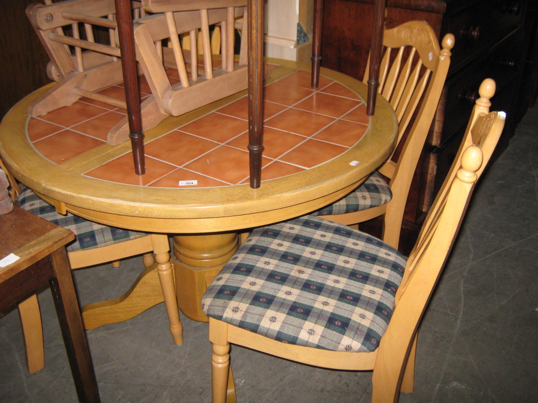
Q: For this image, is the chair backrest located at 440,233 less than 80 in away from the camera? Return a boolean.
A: true
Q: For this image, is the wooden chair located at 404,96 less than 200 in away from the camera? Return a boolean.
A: true
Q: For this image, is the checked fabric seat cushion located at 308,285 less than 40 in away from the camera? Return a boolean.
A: false
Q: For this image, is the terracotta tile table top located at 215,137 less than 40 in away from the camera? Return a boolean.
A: false
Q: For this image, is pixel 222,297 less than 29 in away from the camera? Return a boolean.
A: false
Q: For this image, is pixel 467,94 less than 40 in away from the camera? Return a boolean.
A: false
